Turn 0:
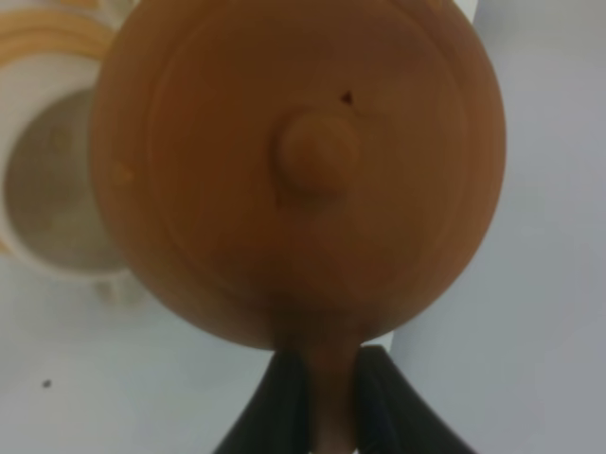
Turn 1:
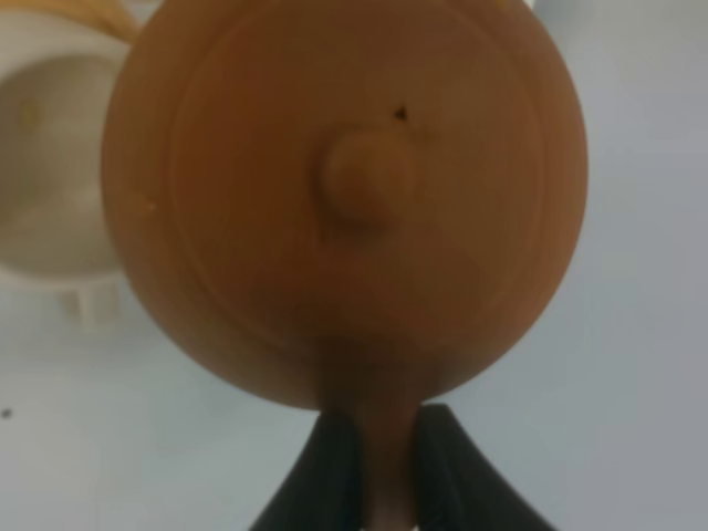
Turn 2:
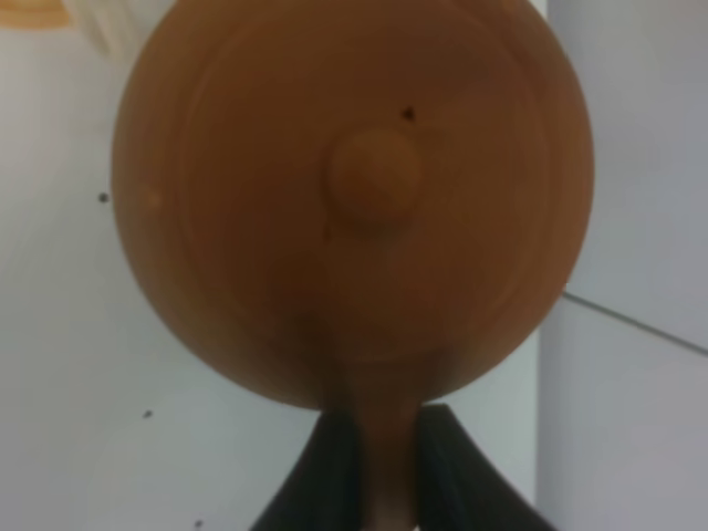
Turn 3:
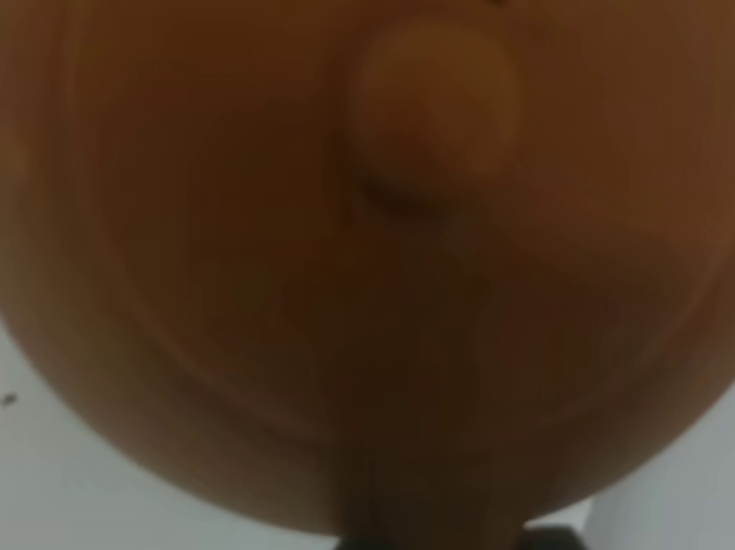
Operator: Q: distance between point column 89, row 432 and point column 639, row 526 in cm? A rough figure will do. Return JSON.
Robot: {"result_cm": 24}
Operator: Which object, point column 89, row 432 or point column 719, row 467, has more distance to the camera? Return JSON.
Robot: {"result": "point column 719, row 467"}
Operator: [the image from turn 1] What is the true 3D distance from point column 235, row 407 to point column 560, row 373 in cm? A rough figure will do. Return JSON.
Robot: {"result_cm": 15}
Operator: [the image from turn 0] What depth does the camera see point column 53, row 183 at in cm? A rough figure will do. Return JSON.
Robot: {"result_cm": 16}
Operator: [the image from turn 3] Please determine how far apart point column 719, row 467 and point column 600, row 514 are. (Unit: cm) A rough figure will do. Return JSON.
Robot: {"result_cm": 6}
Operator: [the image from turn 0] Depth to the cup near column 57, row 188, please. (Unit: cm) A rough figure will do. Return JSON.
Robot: {"result_cm": 16}
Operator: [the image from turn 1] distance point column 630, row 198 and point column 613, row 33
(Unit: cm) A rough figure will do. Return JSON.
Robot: {"result_cm": 7}
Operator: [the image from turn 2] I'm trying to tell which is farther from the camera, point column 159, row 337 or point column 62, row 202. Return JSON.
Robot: {"result": "point column 159, row 337"}
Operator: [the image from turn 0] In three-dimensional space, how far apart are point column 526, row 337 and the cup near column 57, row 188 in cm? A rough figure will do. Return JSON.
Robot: {"result_cm": 25}
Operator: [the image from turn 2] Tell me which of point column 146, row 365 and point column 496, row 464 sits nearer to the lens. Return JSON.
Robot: {"result": "point column 146, row 365"}
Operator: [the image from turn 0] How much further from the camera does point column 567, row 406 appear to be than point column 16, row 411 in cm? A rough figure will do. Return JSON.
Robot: {"result_cm": 11}
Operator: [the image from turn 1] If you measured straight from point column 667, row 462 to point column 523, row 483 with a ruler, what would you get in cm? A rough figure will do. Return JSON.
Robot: {"result_cm": 7}
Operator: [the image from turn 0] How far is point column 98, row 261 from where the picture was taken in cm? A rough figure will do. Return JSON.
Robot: {"result_cm": 15}
